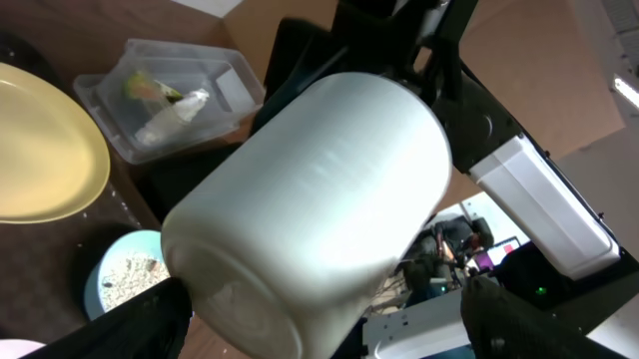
If the robot kept only the right half of the image, would the yellow plate seen at 54,153 still be visible?
Answer:
No.
If one arm comes in from the left edge of the photo and another from the right, which arm is nearer to the light blue bowl seen at 141,242, left or right?
Answer:
Left.
